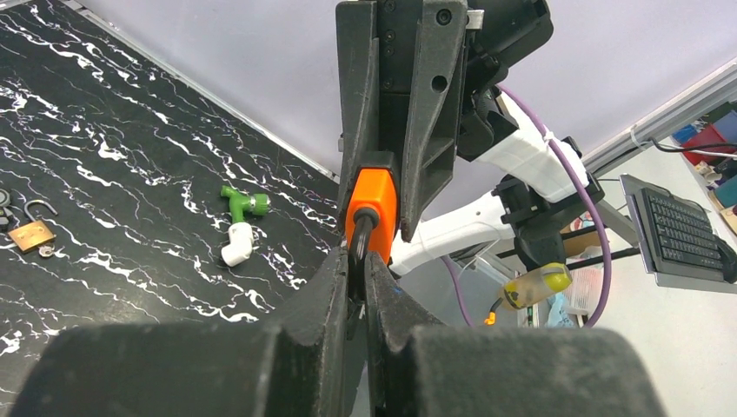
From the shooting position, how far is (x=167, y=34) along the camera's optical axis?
2.501 feet

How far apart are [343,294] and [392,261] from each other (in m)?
0.513

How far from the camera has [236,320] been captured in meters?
0.574

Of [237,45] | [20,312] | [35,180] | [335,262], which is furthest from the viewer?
[237,45]

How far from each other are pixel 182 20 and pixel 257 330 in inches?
34.38

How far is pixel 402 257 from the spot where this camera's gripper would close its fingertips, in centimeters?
45.7

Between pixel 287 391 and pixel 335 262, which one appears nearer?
pixel 287 391

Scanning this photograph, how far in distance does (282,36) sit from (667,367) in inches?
97.73

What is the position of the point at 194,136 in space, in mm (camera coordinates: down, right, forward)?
(-142, -316, 706)

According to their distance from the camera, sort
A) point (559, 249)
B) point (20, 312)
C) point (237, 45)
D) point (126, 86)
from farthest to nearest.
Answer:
1. point (559, 249)
2. point (237, 45)
3. point (126, 86)
4. point (20, 312)

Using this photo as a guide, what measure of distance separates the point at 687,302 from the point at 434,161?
2608 mm

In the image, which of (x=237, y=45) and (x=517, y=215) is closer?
(x=517, y=215)

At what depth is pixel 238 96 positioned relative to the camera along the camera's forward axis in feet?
2.695

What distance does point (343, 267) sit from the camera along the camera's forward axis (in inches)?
4.69

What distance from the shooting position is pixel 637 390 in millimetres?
30

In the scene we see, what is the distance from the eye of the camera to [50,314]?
1.491ft

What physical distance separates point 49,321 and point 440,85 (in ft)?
1.741

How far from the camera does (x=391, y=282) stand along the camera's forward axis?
0.346 ft

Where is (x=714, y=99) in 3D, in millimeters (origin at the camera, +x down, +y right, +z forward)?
(-173, 543, 571)

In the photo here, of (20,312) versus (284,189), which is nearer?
(20,312)

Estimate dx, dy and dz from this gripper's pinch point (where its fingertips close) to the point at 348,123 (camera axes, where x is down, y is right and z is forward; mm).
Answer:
(-64, -4, 49)

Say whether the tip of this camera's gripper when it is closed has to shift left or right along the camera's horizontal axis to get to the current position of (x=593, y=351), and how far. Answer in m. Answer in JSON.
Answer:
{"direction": "right", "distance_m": 0.022}

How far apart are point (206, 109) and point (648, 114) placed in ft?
2.685

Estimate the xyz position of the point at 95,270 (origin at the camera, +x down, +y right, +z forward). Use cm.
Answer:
(7.9, -36.2, 50.5)

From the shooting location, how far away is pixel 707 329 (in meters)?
1.923

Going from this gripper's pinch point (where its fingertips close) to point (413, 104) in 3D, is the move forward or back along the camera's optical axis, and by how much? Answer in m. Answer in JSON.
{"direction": "forward", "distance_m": 0.042}

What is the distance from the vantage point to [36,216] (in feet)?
1.641
